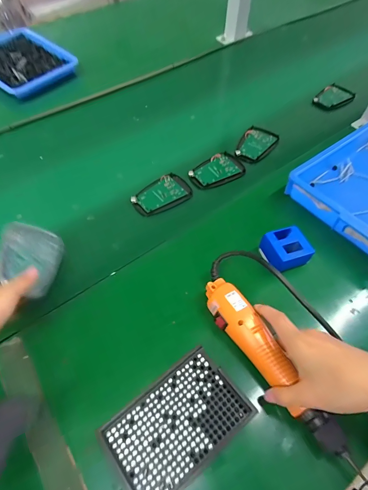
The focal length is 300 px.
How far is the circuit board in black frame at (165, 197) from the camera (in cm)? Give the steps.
Edge pixels: (134, 207), (186, 182)
Physical size ~ 9.6 cm
Size in pixels = sqrt((186 - 134)**2 + (207 - 182)**2) = 58 px
Distance from the camera = focal length * physical size / size in pixels = 300 * 9.6 / 58 = 49.7 cm
